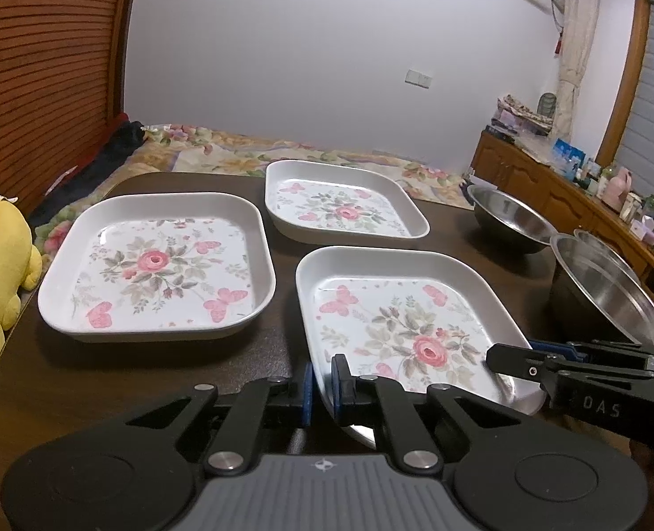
- Which of these is closer to the viewer: point (138, 170) or point (406, 104)?
= point (138, 170)
- Tell me the distance from the viewpoint to point (64, 130). Report lengths in centimetres. Digits only.
= 64.1
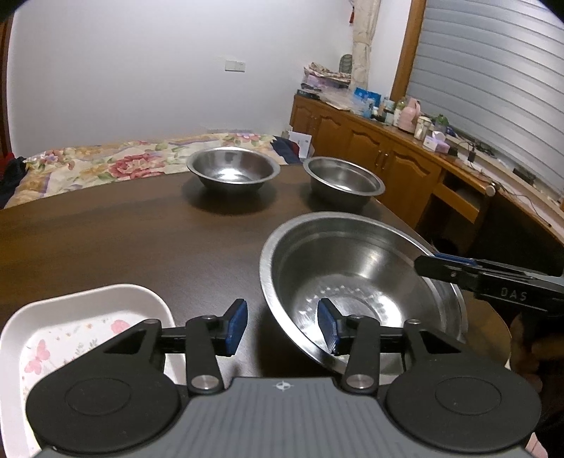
- Which of these is closer to the viewer: point (243, 45) or point (460, 270)?
= point (460, 270)
- Tell me the distance from the viewpoint to point (479, 76). Report lengths in centimetres. Digits only.
= 103.3
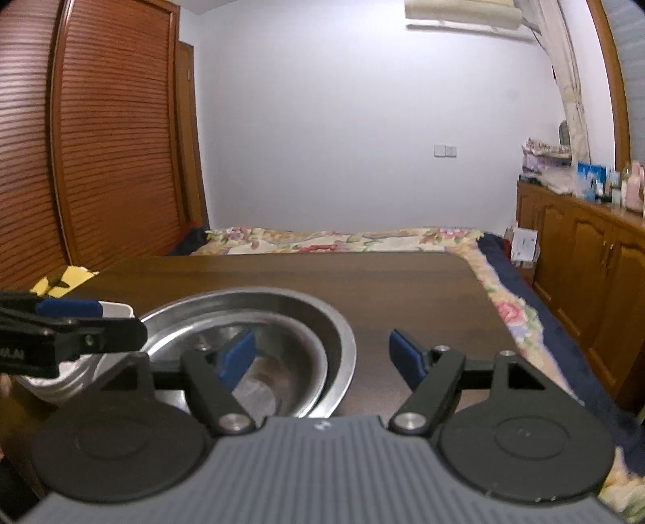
- Tell me the distance from the viewpoint to point (433, 175). Report lengths in centimetres. Digits only.
= 194.0
